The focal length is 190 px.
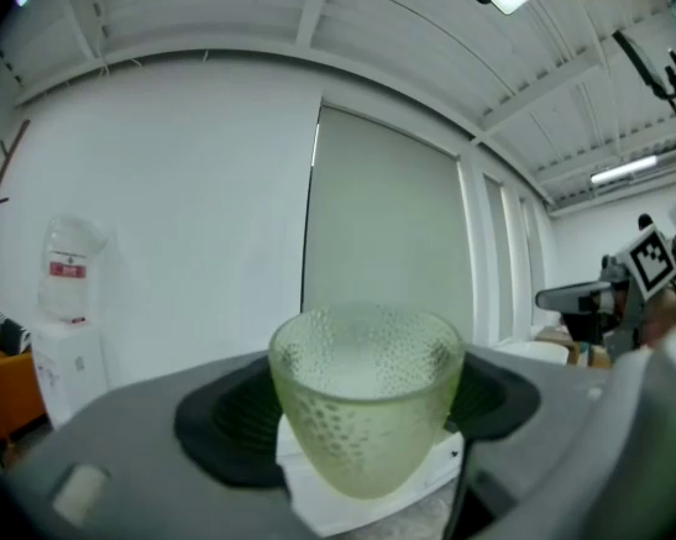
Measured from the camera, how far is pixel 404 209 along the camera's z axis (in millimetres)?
1601

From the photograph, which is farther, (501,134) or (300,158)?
(501,134)

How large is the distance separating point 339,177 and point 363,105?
2.908ft

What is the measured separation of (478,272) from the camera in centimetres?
175.3

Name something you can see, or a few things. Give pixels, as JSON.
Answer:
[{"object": "pale green dimpled glass cup", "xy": [367, 394]}]

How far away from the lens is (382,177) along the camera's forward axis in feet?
5.114

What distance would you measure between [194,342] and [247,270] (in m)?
0.511

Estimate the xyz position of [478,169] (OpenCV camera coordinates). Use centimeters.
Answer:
(183.6, -130.2, 185.2)

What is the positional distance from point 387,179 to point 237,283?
1.486 m

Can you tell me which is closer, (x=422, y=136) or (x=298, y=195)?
(x=298, y=195)

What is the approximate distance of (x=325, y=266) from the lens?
131.9cm

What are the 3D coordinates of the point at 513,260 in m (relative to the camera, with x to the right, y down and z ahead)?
(2.611, -0.108, 2.113)

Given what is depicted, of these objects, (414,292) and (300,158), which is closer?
(300,158)

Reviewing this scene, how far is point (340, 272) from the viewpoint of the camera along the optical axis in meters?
1.350

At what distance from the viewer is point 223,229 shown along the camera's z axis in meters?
0.985

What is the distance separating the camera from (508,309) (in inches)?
78.76

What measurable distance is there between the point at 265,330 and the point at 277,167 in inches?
40.72

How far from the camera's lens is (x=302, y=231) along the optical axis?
115.2 centimetres
